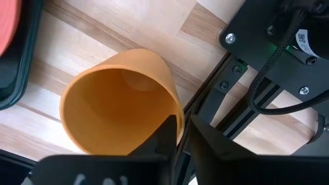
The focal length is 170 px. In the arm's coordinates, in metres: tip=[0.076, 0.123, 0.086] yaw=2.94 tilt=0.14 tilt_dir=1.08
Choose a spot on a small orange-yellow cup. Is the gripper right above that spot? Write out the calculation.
Small orange-yellow cup: pixel (120, 100)
Spot straight below the gripper: (178, 66)
Offset right in the image ≈ -0.057 m
Offset up in the image ≈ -0.016 m
Image right, in the arm's axes = (cos(yaw), sin(yaw)) = (cos(2.94), sin(2.94)) = (-0.980, 0.200)
Image up, in the arm's axes = (-sin(yaw), cos(yaw)) = (-0.200, -0.980)
Move = offset right * image right + offset up * image up = -0.057 * (-0.980, 0.200) + (-0.016) * (-0.200, -0.980) = (0.059, 0.004) m
Target = tip + move = (0.076, 0.123) + (0.059, 0.004) = (0.135, 0.127) m
Length of the move = sqrt(0.059^2 + 0.004^2) = 0.059 m
Lined up (within 0.02 m)? 0.059 >= 0.02, so no
